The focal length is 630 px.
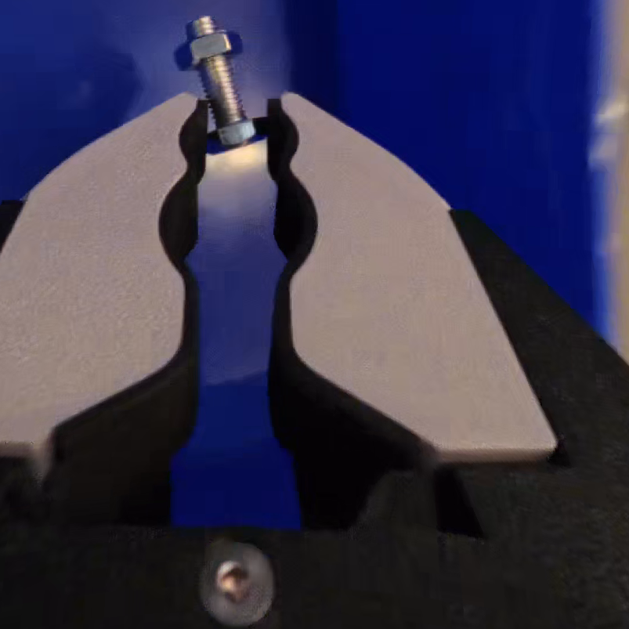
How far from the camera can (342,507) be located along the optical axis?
20.0 cm

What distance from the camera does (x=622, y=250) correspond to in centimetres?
29.9

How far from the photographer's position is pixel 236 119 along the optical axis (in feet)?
0.426

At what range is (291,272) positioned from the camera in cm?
8.5

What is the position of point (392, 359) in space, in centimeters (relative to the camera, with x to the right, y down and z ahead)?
(0.8, 0.4, 7.8)

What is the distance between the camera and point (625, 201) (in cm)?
29.1

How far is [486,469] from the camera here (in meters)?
0.071

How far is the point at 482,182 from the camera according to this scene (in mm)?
173

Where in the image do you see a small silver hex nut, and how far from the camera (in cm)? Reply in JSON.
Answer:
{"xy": [207, 42], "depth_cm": 12.4}

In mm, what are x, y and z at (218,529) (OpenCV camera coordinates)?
(-8, 17, 59)

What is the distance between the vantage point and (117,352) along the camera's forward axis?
0.074 meters

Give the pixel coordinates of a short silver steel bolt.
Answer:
(218, 91)
